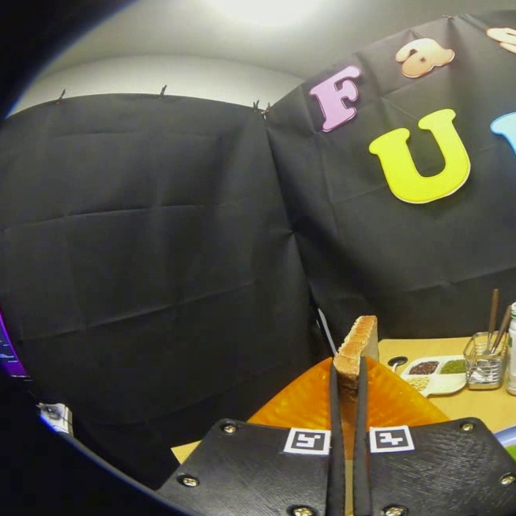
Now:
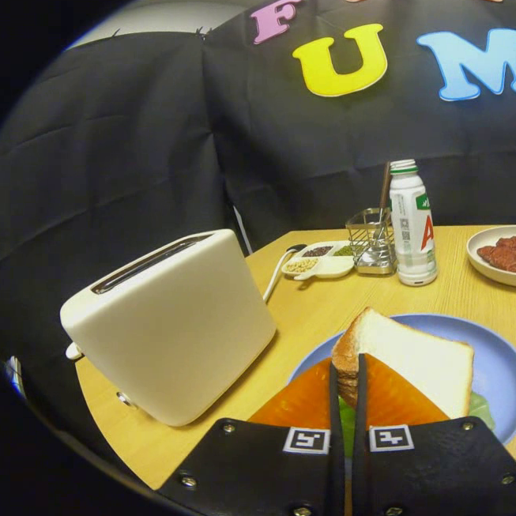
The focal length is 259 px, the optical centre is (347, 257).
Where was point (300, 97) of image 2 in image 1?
[386, 202]
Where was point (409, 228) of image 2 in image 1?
out of view
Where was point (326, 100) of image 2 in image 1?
[414, 207]
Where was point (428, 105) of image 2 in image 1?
[512, 207]
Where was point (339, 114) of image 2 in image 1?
[428, 223]
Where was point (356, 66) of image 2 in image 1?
[439, 166]
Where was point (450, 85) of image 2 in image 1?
out of view
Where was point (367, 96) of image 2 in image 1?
[454, 201]
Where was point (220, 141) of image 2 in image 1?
[302, 242]
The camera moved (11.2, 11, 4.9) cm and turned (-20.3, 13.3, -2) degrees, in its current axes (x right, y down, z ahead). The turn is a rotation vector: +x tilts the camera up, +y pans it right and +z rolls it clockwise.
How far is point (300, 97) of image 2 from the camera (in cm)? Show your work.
In image 1: (386, 202)
Lens distortion: too large to triangulate
Depth: about 68.1 cm
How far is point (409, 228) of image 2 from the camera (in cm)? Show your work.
In image 1: out of view, so can't triangulate
Depth: about 35.9 cm
